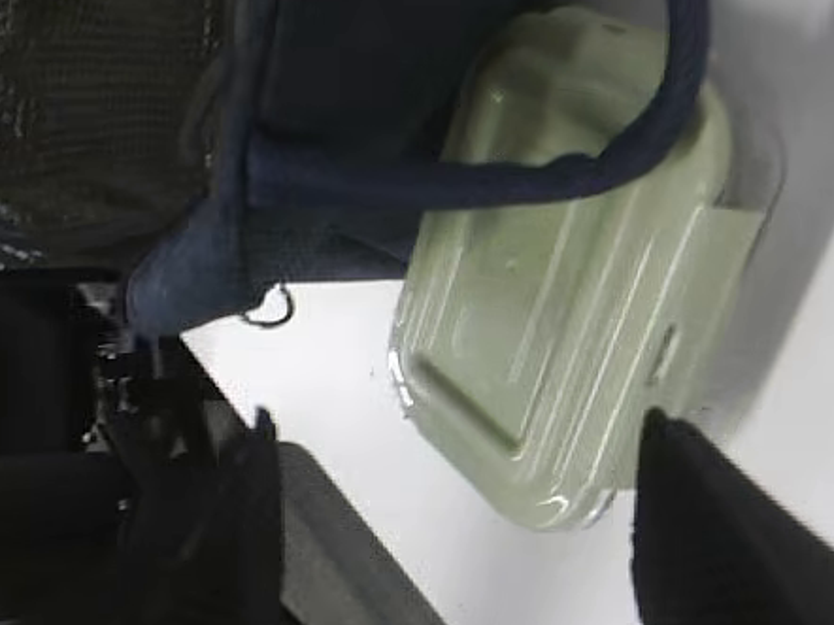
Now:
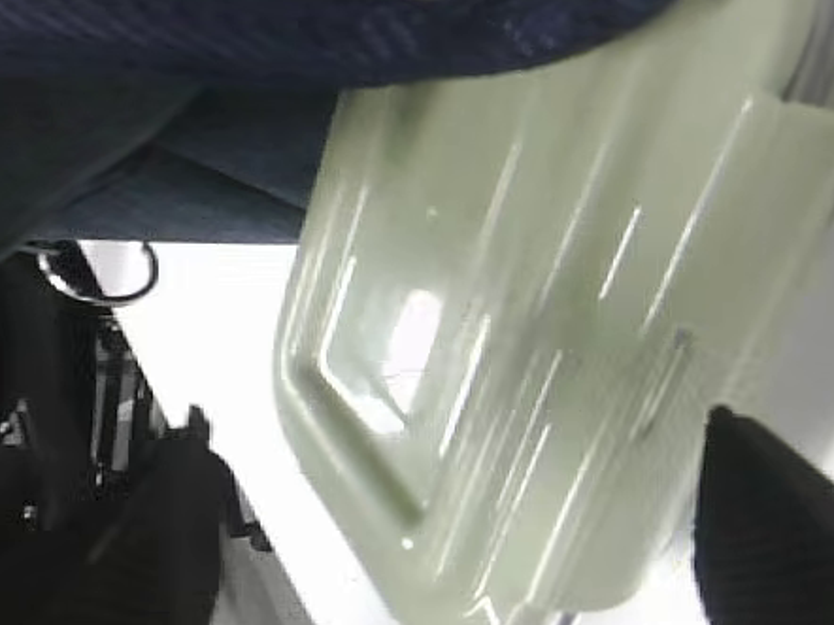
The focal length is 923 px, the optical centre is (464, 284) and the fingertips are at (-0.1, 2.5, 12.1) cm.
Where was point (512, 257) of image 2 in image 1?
[568, 289]
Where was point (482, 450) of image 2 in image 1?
[555, 402]
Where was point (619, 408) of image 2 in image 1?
[637, 372]
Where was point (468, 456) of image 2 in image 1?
[547, 406]
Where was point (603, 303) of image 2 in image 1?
[626, 313]
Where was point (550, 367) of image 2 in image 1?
[595, 352]
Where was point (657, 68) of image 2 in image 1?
[649, 190]
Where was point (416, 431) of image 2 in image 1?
[509, 394]
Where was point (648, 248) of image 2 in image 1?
[649, 283]
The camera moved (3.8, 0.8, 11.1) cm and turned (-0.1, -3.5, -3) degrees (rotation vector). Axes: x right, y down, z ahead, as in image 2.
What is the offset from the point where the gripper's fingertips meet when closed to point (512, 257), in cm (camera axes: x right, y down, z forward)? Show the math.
Same point in image 1: (568, 289)
Lens distortion: small
Without the rotation = (568, 289) rotated by (0.1, 3.5, 3) degrees = (625, 294)
Parallax in x = 625 - 512 = 113 px
Pixels from centre = 625 - 464 = 161 px
Depth = (focal length * move right - pixels from centre * move ahead) / parallax = (923 * 3.8 - 161 * 11.1) / 113 = (3507.4 - 1787.1) / 113 = 1720.3 / 113 = 15.2 cm
Right of the camera = (x - centre x) * depth / focal length = (512 - 464) * 15.2 / 923 = 0.8 cm
Down from the camera = (y - centre y) * depth / focal length = (257 - 284) * 15.2 / 923 = -0.4 cm
From the fingertips = (right, down, depth) - fingertips = (0.8, -0.4, 15.2) - (-0.1, 2.5, 12.1) = (0.9, -2.9, 3.1) cm
If I closed now, would that point be between the fingertips? no
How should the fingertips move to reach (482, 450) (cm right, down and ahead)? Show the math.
Same point in image 1: (555, 402)
Lens distortion: small
Without the rotation = (555, 402) rotated by (0.1, 3.5, 3) degrees = (606, 407)
Parallax in x = 606 - 482 = 124 px
Pixels from centre = 606 - 464 = 142 px
Depth = (focal length * move right - pixels from centre * move ahead) / parallax = (923 * 3.8 - 142 * 11.1) / 124 = (3507.4 - 1576.2) / 124 = 1931.2 / 124 = 15.6 cm
Right of the camera = (x - centre x) * depth / focal length = (482 - 464) * 15.6 / 923 = 0.3 cm
Down from the camera = (y - centre y) * depth / focal length = (450 - 284) * 15.6 / 923 = 2.8 cm
From the fingertips = (right, down, depth) - fingertips = (0.3, 2.8, 15.6) - (-0.1, 2.5, 12.1) = (0.4, 0.3, 3.5) cm
If I closed now, would that point be between the fingertips? no
